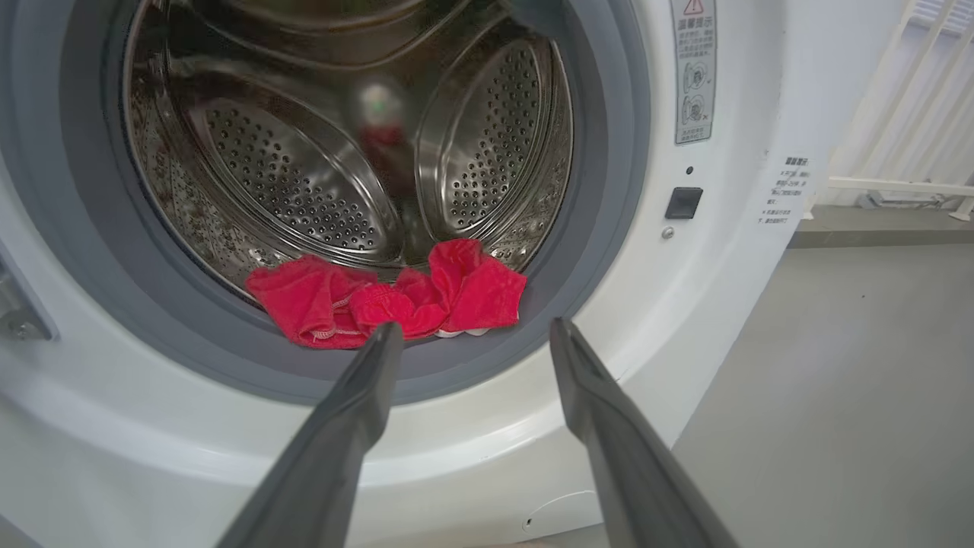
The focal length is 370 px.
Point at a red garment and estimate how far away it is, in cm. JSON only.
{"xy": [326, 301], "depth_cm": 32.7}
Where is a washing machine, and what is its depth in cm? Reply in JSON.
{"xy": [630, 122], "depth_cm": 22.7}
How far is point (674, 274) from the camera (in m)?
0.300
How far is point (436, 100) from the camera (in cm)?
50.2
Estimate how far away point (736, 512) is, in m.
0.563
